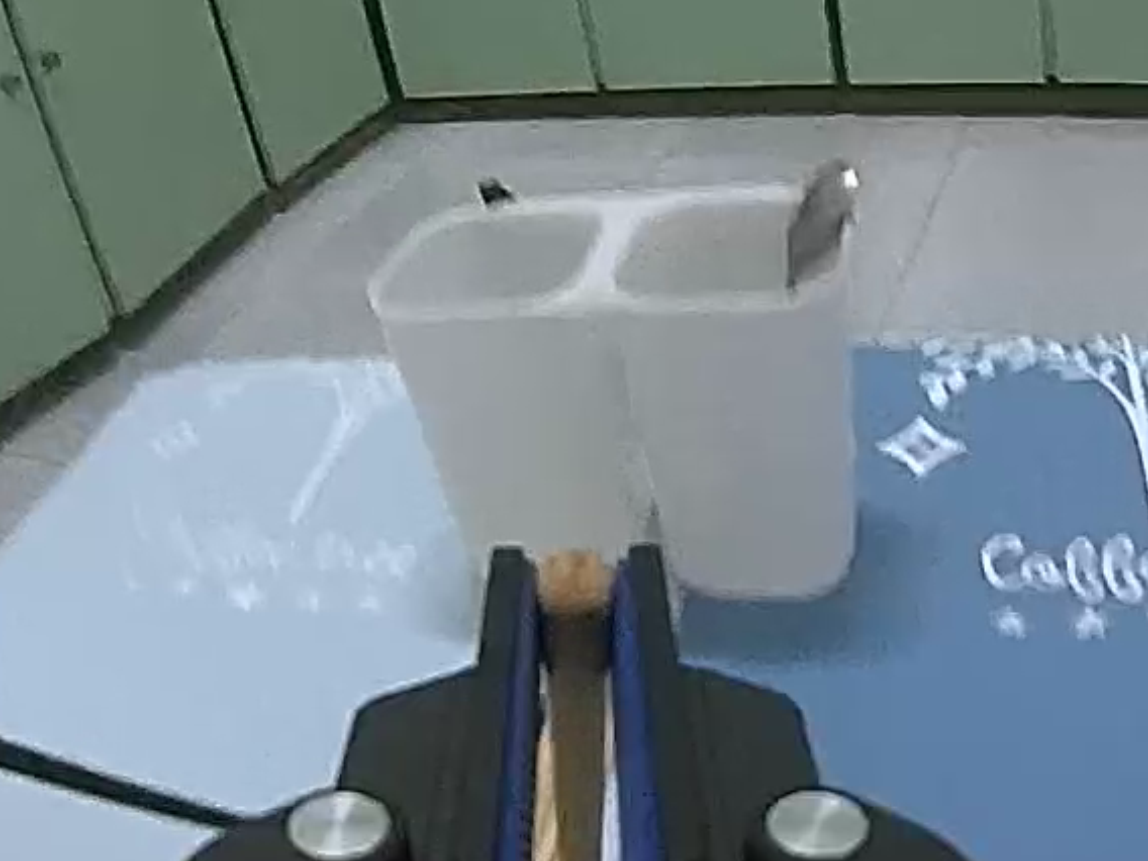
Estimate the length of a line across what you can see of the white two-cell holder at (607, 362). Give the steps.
Real span ≈ 14.2 cm
Edge pixels: (413, 403), (847, 388)
Span in the image = √((847 - 413)² + (403 - 388)²) = 434 px
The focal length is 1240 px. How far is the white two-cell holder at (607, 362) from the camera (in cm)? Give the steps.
Depth = focal length × real span / span in the image = 1240 × 14.2 / 434 = 40.6 cm
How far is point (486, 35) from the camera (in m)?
2.38
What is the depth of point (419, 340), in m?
0.39
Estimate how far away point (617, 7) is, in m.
2.23
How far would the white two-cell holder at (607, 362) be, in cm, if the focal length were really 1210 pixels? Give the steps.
Depth = focal length × real span / span in the image = 1210 × 14.2 / 434 = 39.6 cm
